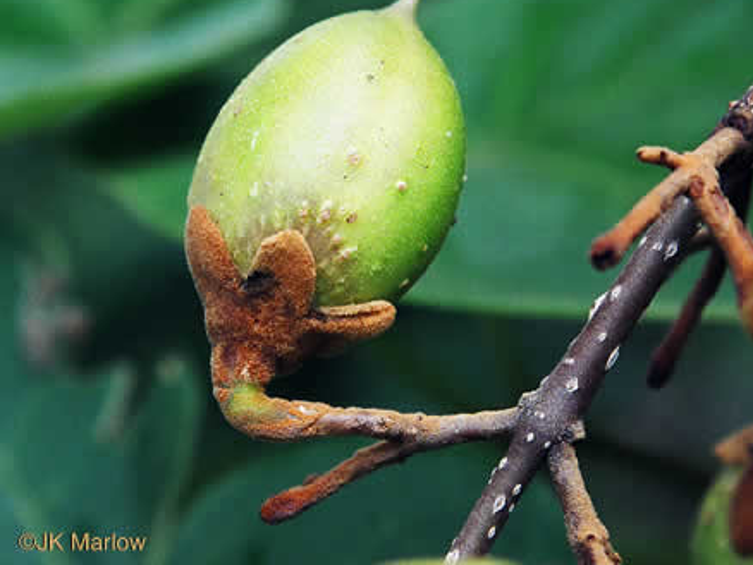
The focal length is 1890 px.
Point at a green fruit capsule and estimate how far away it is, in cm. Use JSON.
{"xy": [341, 151], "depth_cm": 18.8}
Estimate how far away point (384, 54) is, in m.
0.196
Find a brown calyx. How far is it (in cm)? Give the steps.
Pixel: (269, 306)
Edge pixels: (186, 256), (375, 335)
Size in pixels = √((375 − 186)² + (335 − 256)²) = 205 px
Actual size ≈ 2.1 cm
Depth = focal length × actual size / size in pixels = 1890 × 2.1 / 205 = 19.4 cm
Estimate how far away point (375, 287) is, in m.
0.192
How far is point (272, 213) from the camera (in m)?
0.188
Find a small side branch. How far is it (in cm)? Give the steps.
Pixel: (385, 459)
Edge pixels: (262, 510), (516, 409)
Size in pixels = √((516 − 262)² + (510 − 409)²) = 273 px
Actual size ≈ 2.8 cm
Depth = focal length × actual size / size in pixels = 1890 × 2.8 / 273 = 19.4 cm
